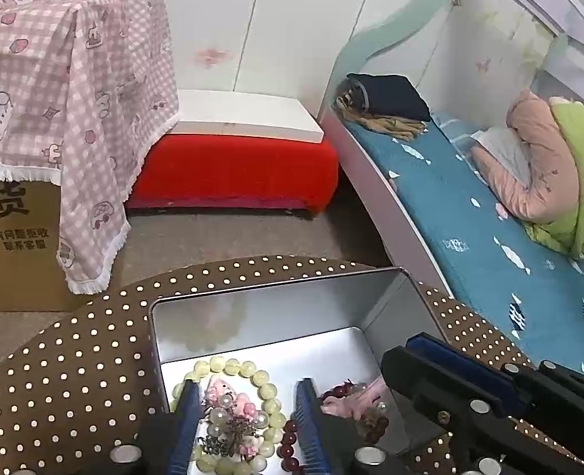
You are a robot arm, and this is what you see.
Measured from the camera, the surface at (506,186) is 1215 mm away.
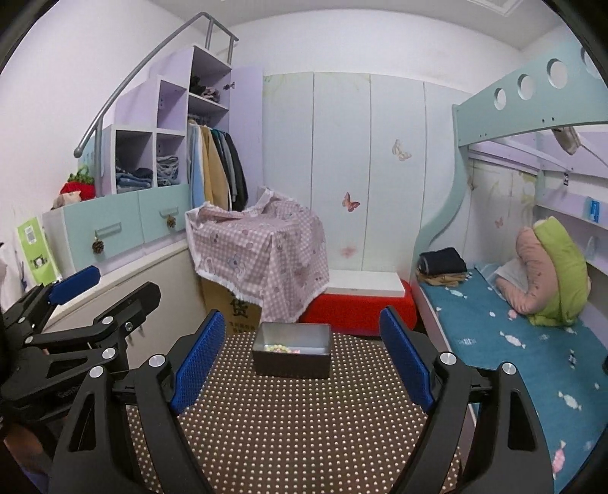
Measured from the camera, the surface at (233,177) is 1431 mm away.
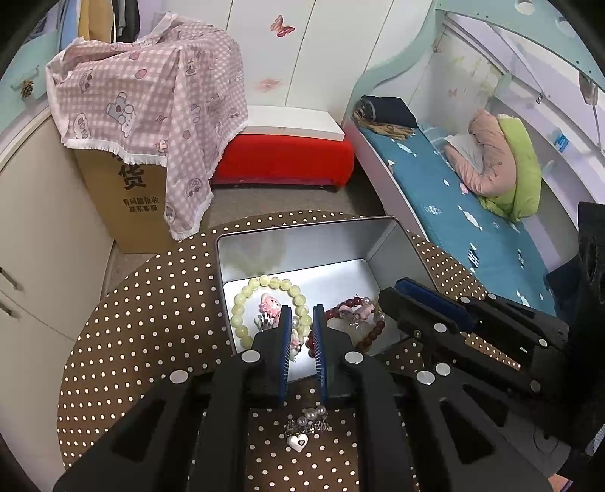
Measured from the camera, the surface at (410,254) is 173 mm away.
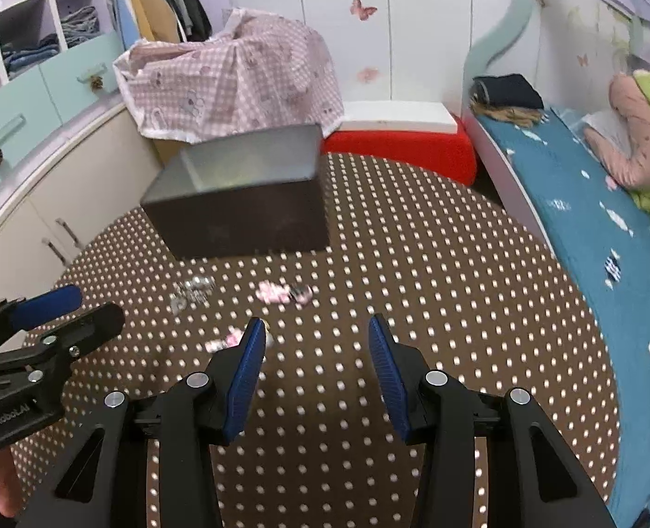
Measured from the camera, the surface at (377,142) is 1118 mm away.
